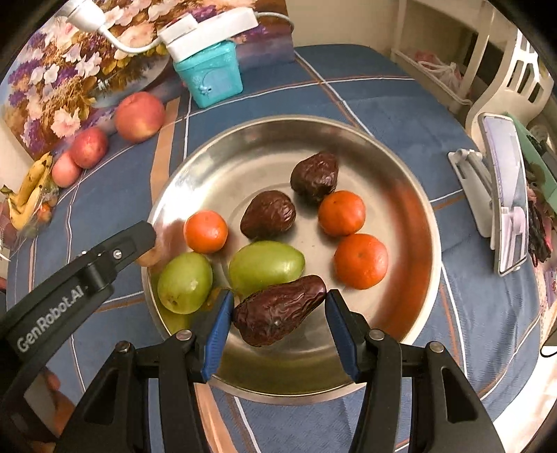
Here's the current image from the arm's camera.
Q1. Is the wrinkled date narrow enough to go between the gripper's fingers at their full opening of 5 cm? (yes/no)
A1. Yes.

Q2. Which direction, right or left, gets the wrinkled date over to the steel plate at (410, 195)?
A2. Right.

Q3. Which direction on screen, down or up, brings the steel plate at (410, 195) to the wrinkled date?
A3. Down.

